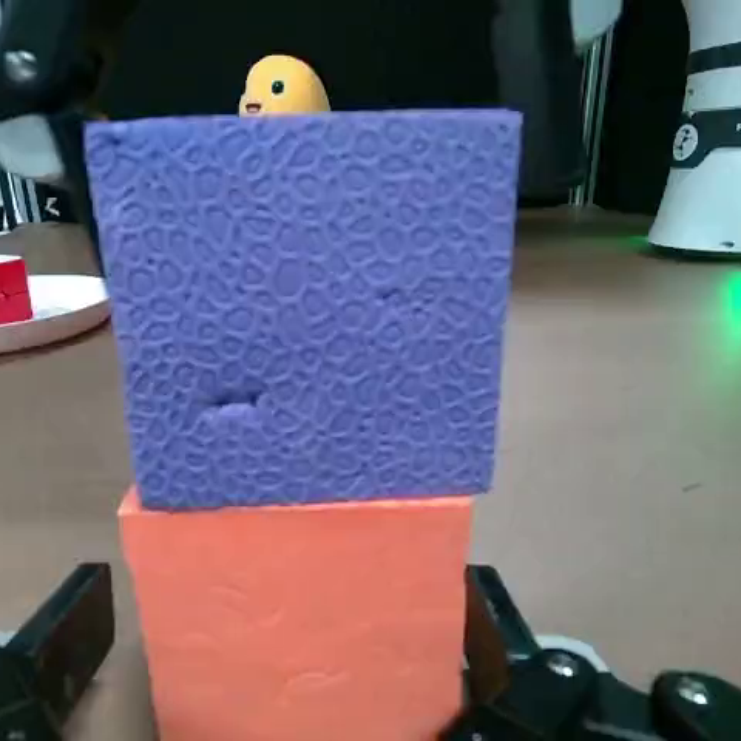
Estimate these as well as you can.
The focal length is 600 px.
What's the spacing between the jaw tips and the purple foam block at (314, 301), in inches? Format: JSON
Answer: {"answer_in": 3.6}
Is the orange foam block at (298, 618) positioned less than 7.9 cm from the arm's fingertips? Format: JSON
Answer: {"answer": true}
